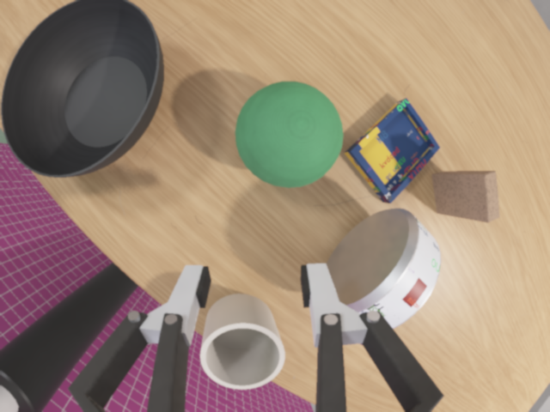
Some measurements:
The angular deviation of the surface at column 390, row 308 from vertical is 70°.
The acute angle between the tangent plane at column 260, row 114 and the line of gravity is 51°.
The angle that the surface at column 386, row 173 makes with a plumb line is 90°.
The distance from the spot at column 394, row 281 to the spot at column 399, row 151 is 5 inches.
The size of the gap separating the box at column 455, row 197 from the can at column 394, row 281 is 2 inches.
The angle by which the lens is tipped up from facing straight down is 10°.
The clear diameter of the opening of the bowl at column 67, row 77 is 5 inches.
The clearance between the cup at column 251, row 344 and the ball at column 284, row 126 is 3 inches.
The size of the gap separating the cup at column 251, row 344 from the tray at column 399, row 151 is 5 inches.
